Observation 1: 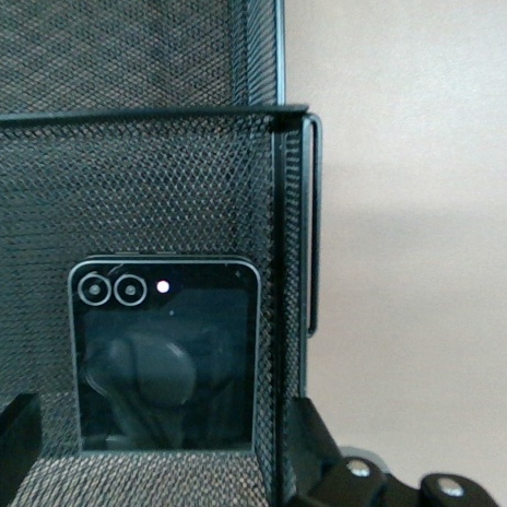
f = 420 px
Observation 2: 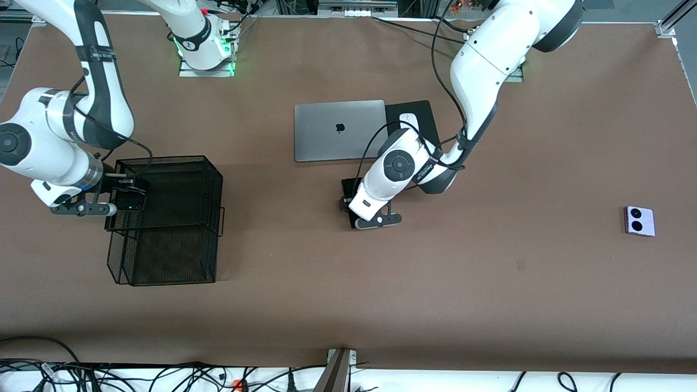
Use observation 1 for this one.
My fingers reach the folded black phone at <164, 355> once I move 0.2 cm to the left, 2.0 cm up and 0.2 cm forward.
